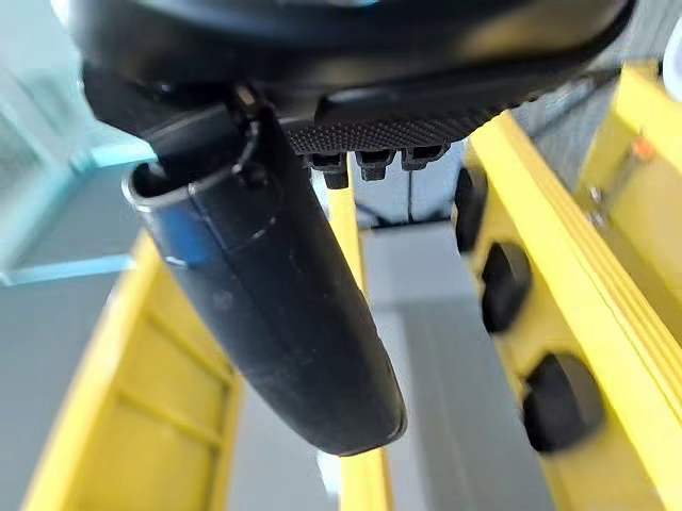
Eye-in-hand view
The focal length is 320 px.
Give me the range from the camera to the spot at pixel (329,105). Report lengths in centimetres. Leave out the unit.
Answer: 5.7
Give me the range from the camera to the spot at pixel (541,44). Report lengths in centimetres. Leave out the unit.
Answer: 4.9
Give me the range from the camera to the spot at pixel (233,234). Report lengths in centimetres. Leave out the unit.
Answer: 5.4
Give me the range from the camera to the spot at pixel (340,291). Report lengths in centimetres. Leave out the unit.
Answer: 6.7
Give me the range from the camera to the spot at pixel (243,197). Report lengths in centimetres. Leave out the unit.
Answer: 5.2
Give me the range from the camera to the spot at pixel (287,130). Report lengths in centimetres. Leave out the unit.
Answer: 6.9
